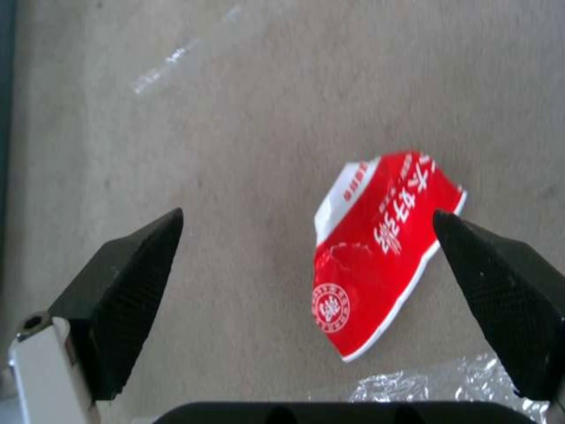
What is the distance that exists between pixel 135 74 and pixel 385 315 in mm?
490

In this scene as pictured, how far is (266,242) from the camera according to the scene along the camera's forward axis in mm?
347

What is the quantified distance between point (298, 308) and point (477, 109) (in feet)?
0.775

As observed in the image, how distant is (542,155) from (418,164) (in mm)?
110

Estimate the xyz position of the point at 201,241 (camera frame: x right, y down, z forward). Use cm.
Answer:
(-10.8, 3.1, 38.4)

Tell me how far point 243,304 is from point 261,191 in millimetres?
105

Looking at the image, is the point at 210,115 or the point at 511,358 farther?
the point at 210,115

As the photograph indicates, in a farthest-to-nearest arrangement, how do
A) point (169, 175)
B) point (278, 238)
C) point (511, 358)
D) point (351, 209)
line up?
point (169, 175)
point (278, 238)
point (351, 209)
point (511, 358)

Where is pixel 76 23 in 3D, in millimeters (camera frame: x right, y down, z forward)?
(-436, -299, 605)

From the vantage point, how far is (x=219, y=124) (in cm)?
40.1

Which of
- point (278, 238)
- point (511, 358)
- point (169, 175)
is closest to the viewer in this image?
point (511, 358)

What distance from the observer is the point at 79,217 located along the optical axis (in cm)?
51.4

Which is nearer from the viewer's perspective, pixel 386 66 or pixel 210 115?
pixel 386 66

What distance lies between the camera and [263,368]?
333 millimetres

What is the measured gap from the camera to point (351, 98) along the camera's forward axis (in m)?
0.327

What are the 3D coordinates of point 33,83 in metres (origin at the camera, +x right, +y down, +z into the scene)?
(-0.566, -0.217, 0.649)

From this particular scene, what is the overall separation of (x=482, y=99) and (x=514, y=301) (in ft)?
0.831

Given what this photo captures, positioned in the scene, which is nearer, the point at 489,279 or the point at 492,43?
the point at 489,279

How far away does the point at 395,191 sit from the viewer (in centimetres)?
26.0

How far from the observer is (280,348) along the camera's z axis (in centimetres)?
32.8

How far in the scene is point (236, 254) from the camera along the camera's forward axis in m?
0.361

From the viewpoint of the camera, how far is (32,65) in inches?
26.03

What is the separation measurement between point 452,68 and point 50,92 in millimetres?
748
